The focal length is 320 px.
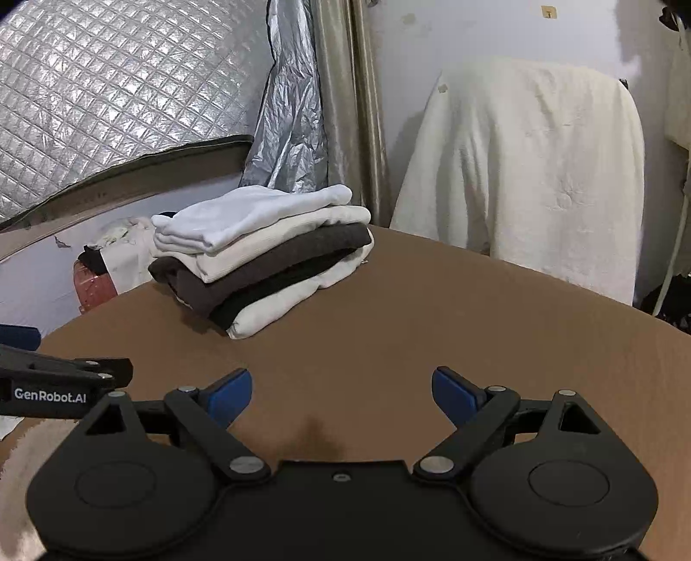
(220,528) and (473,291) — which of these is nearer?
(220,528)

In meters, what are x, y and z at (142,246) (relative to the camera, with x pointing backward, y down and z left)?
(-0.738, -0.147, 0.520)

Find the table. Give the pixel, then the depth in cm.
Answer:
(432, 328), 49.0 cm

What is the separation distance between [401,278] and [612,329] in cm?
43.2

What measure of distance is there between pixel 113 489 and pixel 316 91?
4.518 feet

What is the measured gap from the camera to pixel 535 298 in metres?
0.534

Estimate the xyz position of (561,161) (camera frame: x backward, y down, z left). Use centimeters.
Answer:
(-62.4, -35.5, -55.8)

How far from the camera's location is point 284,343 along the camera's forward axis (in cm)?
49.0

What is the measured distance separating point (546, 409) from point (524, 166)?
819mm

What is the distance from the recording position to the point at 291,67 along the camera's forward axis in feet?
3.397

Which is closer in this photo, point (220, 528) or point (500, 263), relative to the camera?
point (220, 528)

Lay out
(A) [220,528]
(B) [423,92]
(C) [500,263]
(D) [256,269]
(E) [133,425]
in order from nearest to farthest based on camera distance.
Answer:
1. (A) [220,528]
2. (E) [133,425]
3. (D) [256,269]
4. (C) [500,263]
5. (B) [423,92]

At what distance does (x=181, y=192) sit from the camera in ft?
3.426

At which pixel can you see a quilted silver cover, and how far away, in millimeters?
(108, 95), 638 millimeters

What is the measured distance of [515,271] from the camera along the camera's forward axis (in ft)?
2.091

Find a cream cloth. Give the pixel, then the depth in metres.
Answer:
(531, 173), 0.675 metres

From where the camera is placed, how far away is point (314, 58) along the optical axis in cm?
103.0

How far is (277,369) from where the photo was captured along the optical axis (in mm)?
441

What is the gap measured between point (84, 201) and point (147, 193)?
238mm

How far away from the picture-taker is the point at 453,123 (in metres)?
0.833
